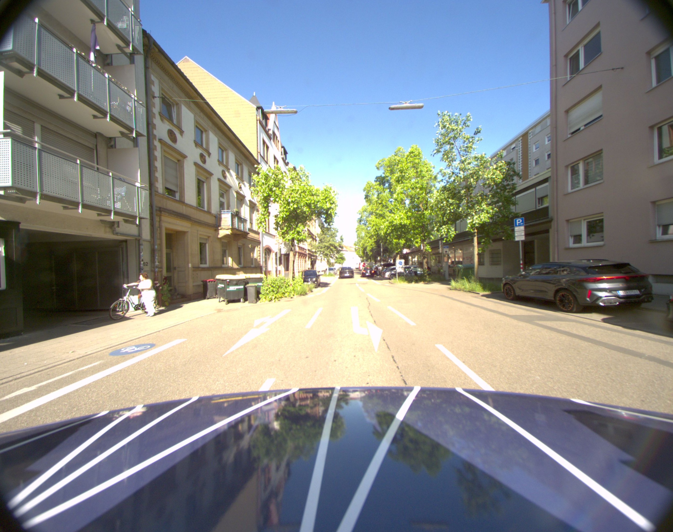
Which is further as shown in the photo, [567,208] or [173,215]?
[567,208]

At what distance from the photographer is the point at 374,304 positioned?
10396mm

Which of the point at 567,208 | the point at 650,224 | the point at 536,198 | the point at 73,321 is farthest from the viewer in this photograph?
the point at 536,198

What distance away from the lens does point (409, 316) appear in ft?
25.7

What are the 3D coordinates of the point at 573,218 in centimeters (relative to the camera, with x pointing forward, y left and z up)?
(1161, -1159, 246)

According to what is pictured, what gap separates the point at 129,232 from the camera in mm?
8805

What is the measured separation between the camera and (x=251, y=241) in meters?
19.7

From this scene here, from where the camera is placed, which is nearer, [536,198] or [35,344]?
[35,344]

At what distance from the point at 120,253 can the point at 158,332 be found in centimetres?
431

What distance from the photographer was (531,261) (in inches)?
820

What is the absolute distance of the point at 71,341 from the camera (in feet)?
19.5

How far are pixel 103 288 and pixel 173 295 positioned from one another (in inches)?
114

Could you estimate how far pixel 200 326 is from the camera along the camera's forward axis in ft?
24.9

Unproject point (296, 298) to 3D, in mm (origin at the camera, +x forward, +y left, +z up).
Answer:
(13344, 2339, -1677)

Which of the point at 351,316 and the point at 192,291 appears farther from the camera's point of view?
the point at 192,291

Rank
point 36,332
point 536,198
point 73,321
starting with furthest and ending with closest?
point 536,198 > point 73,321 > point 36,332

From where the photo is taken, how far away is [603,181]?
1027cm

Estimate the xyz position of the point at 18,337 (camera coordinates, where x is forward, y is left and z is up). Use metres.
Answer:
(5.76, 7.79, -1.67)

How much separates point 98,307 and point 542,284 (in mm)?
16320

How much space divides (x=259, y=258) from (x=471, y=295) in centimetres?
1682

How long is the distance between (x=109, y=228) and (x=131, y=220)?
3.52ft

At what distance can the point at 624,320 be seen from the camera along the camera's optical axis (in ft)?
21.4

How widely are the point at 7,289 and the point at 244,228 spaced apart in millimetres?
11204
